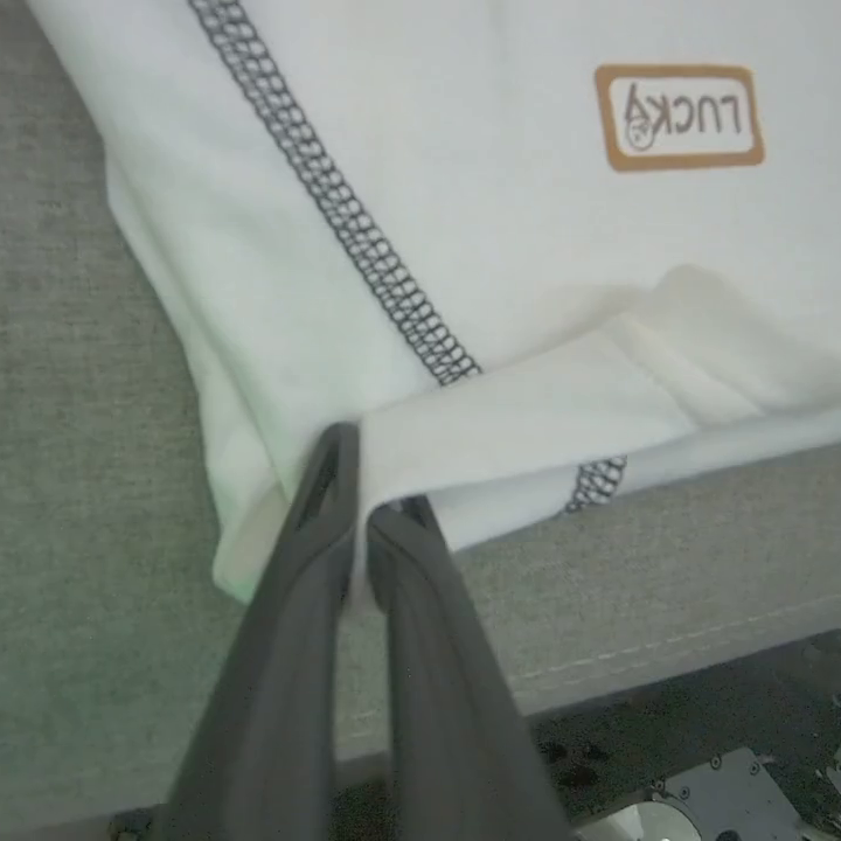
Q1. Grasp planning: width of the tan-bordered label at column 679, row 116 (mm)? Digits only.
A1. 24

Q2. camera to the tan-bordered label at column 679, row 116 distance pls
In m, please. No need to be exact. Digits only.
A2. 0.13

